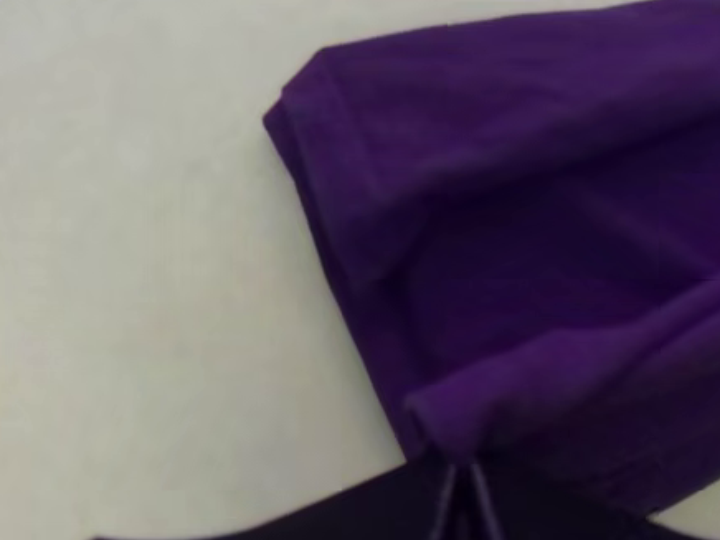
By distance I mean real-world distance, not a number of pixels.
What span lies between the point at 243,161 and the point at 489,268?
109 millimetres

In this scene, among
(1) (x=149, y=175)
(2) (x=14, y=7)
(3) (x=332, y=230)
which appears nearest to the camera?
(3) (x=332, y=230)

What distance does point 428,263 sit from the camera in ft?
0.64

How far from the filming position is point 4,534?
0.19 m

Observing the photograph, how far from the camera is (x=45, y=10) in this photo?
0.898 ft

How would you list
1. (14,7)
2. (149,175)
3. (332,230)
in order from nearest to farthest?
(332,230) < (149,175) < (14,7)

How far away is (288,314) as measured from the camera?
21.0 centimetres

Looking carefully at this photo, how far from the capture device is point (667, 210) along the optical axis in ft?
0.64

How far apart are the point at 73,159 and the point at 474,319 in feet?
0.64

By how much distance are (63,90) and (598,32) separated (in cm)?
25.4

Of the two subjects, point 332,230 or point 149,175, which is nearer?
point 332,230

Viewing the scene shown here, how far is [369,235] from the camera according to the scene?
0.610ft

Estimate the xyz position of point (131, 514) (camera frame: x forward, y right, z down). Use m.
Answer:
(0.193, -0.092, 0.090)

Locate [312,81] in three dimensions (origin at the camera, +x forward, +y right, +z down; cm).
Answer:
(20.6, -1.9, -7.0)

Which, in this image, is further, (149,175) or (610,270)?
(149,175)

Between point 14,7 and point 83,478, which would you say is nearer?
point 83,478

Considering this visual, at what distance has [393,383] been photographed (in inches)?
7.61

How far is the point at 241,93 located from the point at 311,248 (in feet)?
0.27

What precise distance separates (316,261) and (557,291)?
0.292 feet

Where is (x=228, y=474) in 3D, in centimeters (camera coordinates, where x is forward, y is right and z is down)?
(19.5, -5.0, 7.3)

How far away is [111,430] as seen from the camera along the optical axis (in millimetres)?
203

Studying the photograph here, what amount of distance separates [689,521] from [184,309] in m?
0.21

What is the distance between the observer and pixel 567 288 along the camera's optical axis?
0.19 metres
